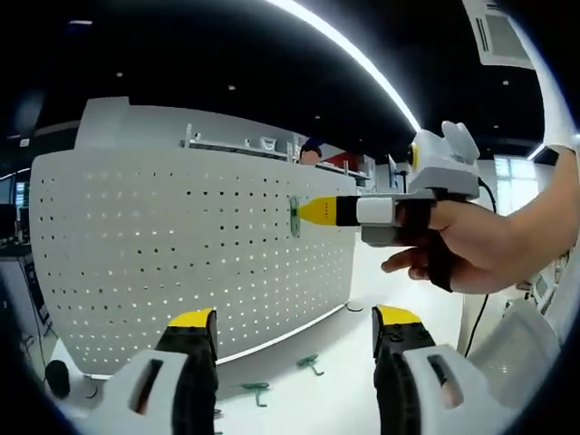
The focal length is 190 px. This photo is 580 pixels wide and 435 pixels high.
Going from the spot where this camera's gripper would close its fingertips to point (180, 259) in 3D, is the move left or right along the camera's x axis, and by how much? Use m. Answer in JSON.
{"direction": "left", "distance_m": 0.156}

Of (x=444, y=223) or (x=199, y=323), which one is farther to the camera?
(x=444, y=223)

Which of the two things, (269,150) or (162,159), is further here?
(269,150)

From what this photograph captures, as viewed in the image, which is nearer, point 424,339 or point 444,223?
point 424,339

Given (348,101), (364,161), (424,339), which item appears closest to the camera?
(424,339)

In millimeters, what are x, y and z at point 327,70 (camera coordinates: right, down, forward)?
(450, -1941, 1872)

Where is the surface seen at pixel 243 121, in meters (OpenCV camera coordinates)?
(-0.818, -1.649, 2.811)

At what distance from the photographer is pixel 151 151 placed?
19.5 cm

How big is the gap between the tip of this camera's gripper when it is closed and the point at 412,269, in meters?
0.143

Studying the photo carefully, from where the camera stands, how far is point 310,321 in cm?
42.7

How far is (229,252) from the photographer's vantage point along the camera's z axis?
28.6cm

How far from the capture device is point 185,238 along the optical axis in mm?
239

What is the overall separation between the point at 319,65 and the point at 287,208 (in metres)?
2.411

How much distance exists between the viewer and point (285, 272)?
0.362 m

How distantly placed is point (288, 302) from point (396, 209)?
309 millimetres

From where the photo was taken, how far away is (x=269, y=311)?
0.343 meters

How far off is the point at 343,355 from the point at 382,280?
470 mm

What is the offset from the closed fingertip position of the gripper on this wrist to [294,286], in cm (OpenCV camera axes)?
(0.6, 8.5, 25.6)

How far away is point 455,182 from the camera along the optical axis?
115mm

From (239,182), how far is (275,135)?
3.288 meters

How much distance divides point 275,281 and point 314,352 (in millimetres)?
172

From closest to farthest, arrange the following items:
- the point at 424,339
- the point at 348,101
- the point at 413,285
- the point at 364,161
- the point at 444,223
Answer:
the point at 424,339, the point at 444,223, the point at 413,285, the point at 348,101, the point at 364,161

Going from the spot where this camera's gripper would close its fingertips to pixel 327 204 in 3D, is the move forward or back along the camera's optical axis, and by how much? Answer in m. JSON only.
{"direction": "forward", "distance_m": 0.047}

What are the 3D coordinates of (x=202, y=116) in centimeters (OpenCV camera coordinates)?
(-137.0, -159.3, 237.0)

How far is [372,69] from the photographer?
149.7 centimetres

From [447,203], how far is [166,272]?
0.329 m

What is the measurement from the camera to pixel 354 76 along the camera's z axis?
6.416 feet
